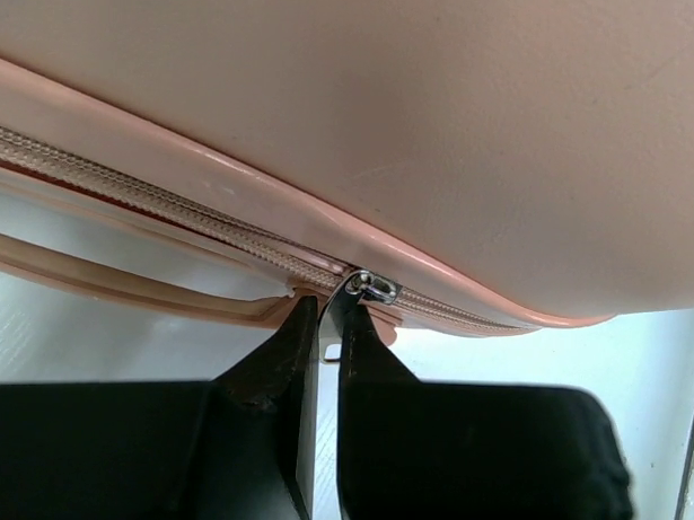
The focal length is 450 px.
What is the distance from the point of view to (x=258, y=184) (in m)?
0.094

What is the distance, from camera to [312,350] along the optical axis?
0.097 metres

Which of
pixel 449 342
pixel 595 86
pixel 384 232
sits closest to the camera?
pixel 595 86

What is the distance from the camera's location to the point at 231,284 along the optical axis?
0.228m

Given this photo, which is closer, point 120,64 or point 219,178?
point 120,64

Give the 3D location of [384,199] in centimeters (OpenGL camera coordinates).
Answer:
(0.8, 1.3, -9.4)

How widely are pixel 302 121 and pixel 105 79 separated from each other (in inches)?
1.41

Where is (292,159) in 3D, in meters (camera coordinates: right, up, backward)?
(-0.011, 0.020, -0.088)

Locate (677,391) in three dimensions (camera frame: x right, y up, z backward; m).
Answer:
(0.317, -0.126, -0.411)

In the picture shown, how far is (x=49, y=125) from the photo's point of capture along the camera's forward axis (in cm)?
8.8

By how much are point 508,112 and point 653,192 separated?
0.104ft

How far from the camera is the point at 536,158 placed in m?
0.075

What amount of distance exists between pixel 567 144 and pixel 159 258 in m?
0.197

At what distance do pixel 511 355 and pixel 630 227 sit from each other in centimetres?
25.3

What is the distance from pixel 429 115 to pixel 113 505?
2.60 inches

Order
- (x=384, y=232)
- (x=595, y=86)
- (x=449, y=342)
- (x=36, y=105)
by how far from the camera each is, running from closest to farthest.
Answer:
1. (x=595, y=86)
2. (x=36, y=105)
3. (x=384, y=232)
4. (x=449, y=342)

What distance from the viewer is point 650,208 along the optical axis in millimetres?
79

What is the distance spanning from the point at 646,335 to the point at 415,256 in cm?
39.7

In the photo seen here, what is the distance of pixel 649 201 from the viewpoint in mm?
78

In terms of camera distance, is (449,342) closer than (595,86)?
No

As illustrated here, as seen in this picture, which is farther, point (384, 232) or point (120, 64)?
point (384, 232)

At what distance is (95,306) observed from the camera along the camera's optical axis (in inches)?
7.85

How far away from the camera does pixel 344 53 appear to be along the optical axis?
0.215ft
